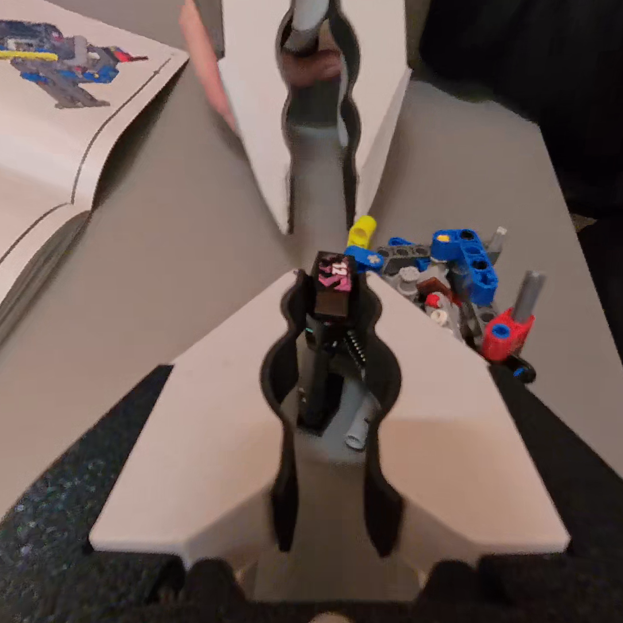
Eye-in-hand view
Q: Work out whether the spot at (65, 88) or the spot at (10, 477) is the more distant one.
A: The spot at (65, 88)
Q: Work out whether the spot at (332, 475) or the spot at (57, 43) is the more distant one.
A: The spot at (57, 43)
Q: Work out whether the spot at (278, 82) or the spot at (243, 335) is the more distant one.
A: The spot at (278, 82)
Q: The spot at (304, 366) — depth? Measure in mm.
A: 166 millimeters
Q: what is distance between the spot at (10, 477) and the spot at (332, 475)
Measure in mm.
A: 105 millimeters
